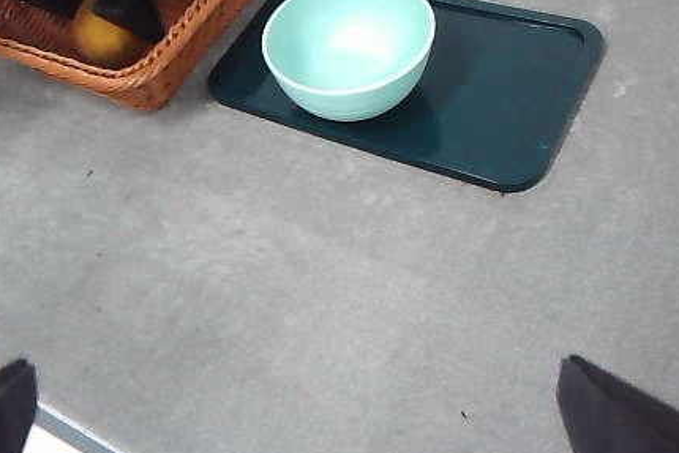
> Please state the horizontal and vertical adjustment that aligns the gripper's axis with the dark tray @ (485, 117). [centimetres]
You'd move 13.1 centimetres right and 4.8 centimetres down.
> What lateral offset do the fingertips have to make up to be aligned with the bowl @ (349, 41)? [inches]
Around 1.6 inches right.
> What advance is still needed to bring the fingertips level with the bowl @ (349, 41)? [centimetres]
About 44.7 centimetres, forward only.
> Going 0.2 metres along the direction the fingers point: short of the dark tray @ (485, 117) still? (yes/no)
Yes.
